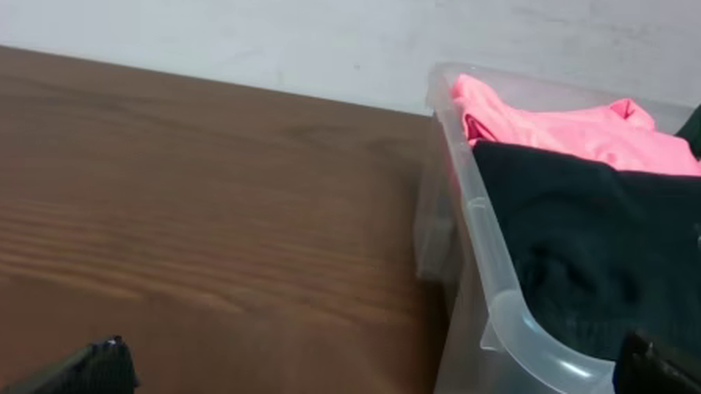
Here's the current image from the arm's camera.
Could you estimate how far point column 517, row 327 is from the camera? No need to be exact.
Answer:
Around 158 mm
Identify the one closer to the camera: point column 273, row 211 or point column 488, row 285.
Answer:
Point column 488, row 285
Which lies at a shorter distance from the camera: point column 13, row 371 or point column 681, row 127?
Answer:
Point column 13, row 371
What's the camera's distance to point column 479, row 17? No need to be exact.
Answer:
Around 561 mm
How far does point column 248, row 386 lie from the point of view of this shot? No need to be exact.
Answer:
Around 281 mm
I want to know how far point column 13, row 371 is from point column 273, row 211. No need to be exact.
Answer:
Around 202 mm
